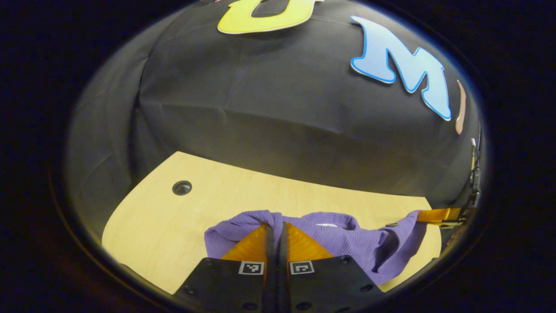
* **the spot at pixel <377, 119>/the spot at pixel <158, 159> closer to camera:** spot at pixel <377, 119>
* **distance from camera to the spot at pixel <357, 128> (inches):** 12
* **the spot at pixel <200, 64> observed depth (inches):** 12
* **the spot at pixel <242, 205> depth (from camera) (inches):** 11
* **the spot at pixel <377, 119> to the spot at pixel <158, 159> straight line (inches):** 37
